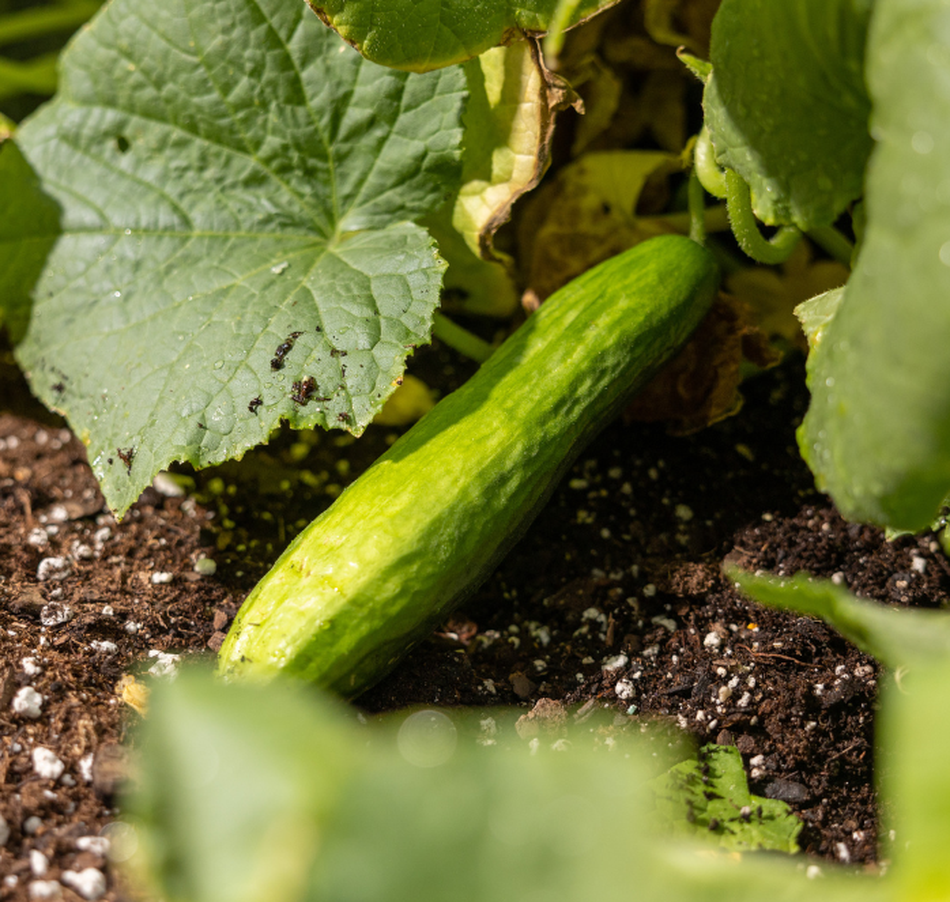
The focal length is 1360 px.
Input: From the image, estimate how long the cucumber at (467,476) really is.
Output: ~152 mm
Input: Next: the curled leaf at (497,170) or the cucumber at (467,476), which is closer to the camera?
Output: the cucumber
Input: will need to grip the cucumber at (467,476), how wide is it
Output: ~36 mm
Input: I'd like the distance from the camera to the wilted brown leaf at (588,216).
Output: ~402 mm
